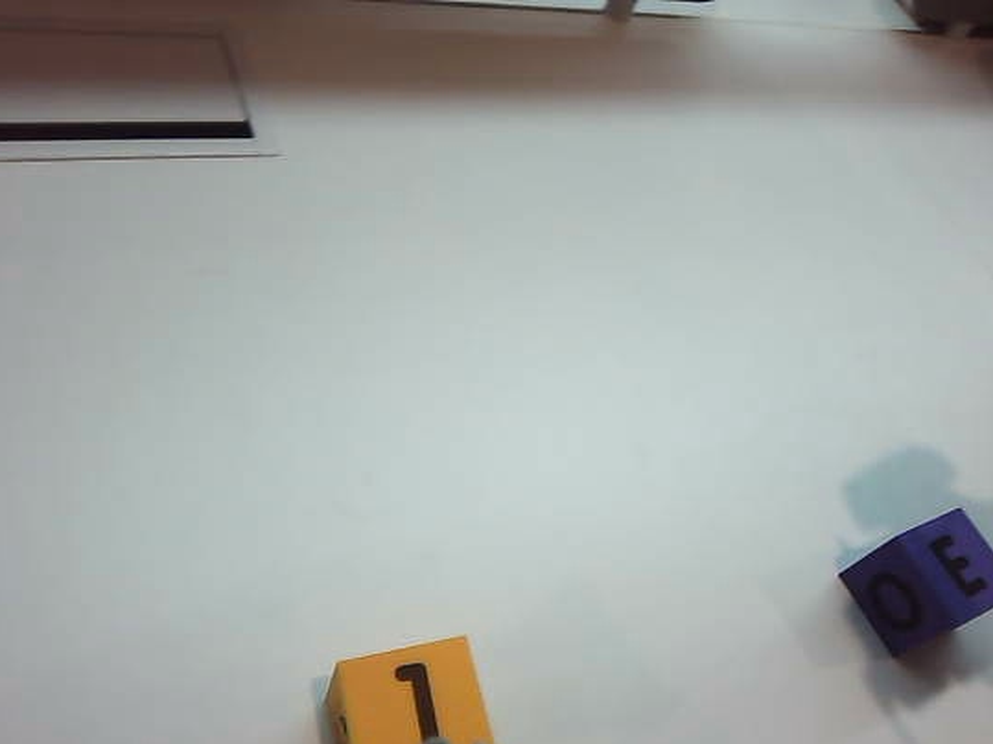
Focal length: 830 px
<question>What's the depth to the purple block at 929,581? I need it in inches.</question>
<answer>16.3 in</answer>
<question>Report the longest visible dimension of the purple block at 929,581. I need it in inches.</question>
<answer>2.8 in</answer>
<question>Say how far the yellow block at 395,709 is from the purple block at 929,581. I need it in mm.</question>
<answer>269 mm</answer>
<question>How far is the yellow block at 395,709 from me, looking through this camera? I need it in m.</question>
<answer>0.308 m</answer>
